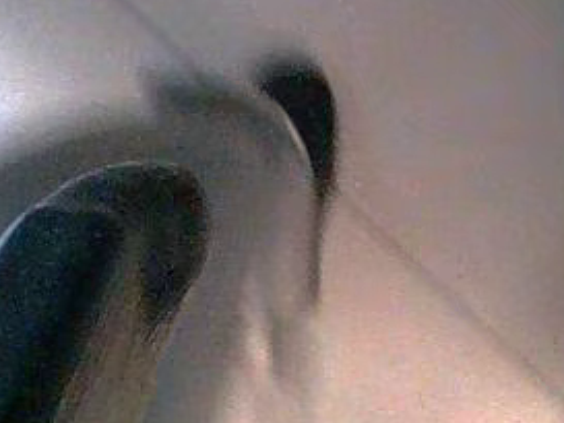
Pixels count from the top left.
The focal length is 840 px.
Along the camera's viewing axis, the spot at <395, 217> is 61 cm out.
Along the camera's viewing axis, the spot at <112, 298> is 8 cm out.
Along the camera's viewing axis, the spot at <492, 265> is 61 cm out.
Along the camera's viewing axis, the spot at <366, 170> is 60 cm out.
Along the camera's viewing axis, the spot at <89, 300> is 7 cm out.
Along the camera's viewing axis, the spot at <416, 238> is 62 cm out.
